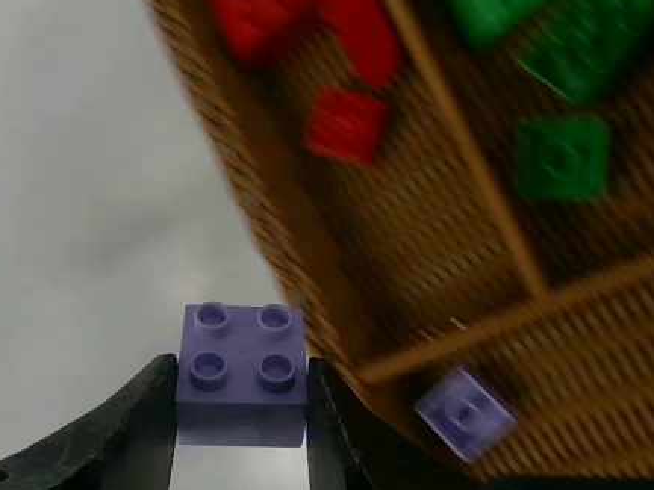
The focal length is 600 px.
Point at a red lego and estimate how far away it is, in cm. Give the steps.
Position in the image: (347, 121)
Edge pixels: (311, 117), (380, 134)
Size in pixels = √((380 − 311)² + (134 − 117)²) = 71 px
Actual size ≈ 3.6 cm
Distance = focal length × actual size ÷ size in pixels = 600 × 3.6 ÷ 71 = 30.4 cm
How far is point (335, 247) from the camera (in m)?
0.319
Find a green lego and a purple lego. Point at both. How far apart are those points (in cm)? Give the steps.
Green lego: pixel (612, 8), depth ≈ 23.3 cm
Purple lego: pixel (242, 354), depth ≈ 14.5 cm
Gap across the image ≈ 19.2 cm
Depth gap = 23.3 − 14.5 = 8.8 cm
Distance = √(gap across the image² + depth gap²) = √(19.2² + 8.8²) = 21.1 cm
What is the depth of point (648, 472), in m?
0.270
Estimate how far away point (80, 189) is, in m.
0.419
